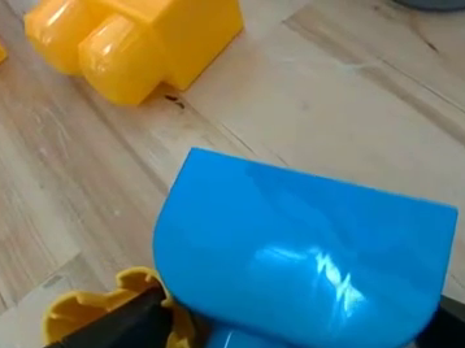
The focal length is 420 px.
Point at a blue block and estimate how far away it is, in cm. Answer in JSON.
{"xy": [307, 292], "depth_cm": 8.0}
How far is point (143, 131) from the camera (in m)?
0.153
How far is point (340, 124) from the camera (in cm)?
14.0
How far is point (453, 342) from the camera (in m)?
0.088
